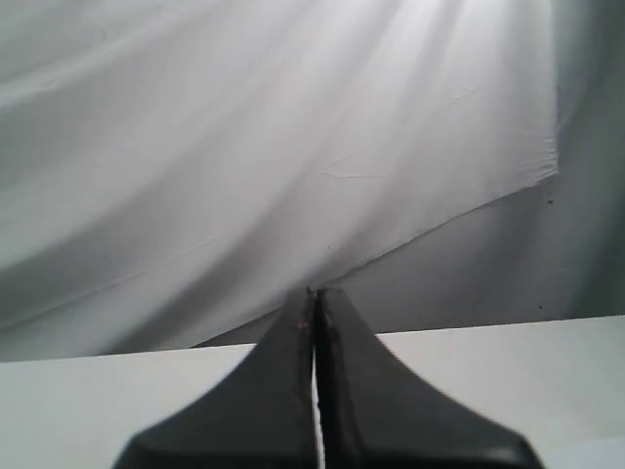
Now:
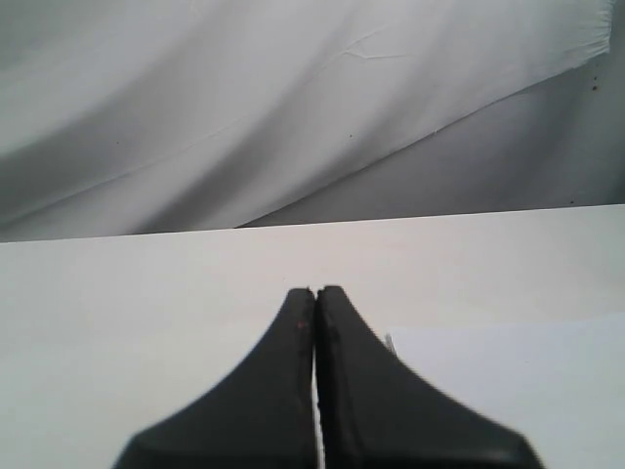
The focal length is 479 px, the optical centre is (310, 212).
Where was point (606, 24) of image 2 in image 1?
[553, 150]
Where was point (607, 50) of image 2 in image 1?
[556, 172]
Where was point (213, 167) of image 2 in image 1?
[198, 277]
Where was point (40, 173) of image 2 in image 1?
[30, 285]
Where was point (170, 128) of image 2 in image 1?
[159, 241]
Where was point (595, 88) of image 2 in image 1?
[550, 202]
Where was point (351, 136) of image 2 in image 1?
[329, 246]
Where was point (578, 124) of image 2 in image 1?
[538, 234]
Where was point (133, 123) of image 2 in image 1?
[124, 237]
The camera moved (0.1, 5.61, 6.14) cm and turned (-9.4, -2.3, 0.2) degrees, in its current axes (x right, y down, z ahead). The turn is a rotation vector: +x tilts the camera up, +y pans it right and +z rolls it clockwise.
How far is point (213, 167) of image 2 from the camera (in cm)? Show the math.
Same point in image 1: (198, 277)
Lens distortion: small
Without the rotation = (198, 277) rotated by (9.4, 2.3, -0.2) degrees = (219, 198)
Parallax in y = 198 − 167 = 31 px
Pixels from centre = 198 − 212 = -14 px
Depth = (focal length × move down − pixels from centre × move ahead) / parallax = (479 × 5.61 − (-14) × 6.14) / 31 = (2687.19 − (-85.96)) / 31 = 2773.15 / 31 = 89.5 cm
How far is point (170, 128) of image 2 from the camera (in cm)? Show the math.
Same point in image 1: (159, 241)
Lens distortion: small
Without the rotation = (159, 241) rotated by (9.4, 2.3, -0.2) degrees = (179, 163)
Parallax in y = 163 − 128 = 35 px
Pixels from centre = 163 − 212 = -49 px
Depth = (focal length × move down − pixels from centre × move ahead) / parallax = (479 × 5.61 − (-49) × 6.14) / 35 = (2687.19 − (-300.86)) / 35 = 2988.05 / 35 = 85.4 cm
